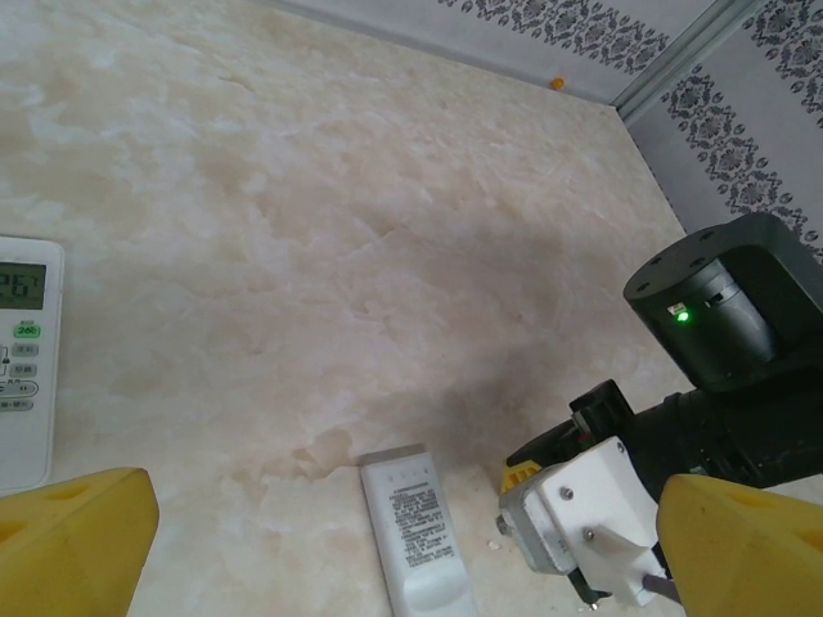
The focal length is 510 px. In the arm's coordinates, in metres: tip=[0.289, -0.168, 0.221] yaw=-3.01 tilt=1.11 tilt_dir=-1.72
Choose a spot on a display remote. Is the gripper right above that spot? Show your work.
Display remote: pixel (25, 361)
Where the gripper would land: (195, 585)
Offset right in the image ≈ -0.102 m
Offset up in the image ≈ 0.088 m
Image right, in the arm's axes = (cos(yaw), sin(yaw)) = (cos(-3.01), sin(-3.01)) = (-0.991, -0.131)
Image up, in the arm's axes = (-sin(yaw), cos(yaw)) = (0.131, -0.991)
Move = offset right × image right + offset up × image up = -0.102 × (-0.991, -0.131) + 0.088 × (0.131, -0.991) = (0.113, -0.074) m
Target = tip + move = (0.289, -0.168) + (0.113, -0.074) = (0.402, -0.242) m
Length of the move = √(0.113² + (-0.074)²) = 0.135 m
Lined up (within 0.02 m)? 0.135 ≥ 0.02, so no
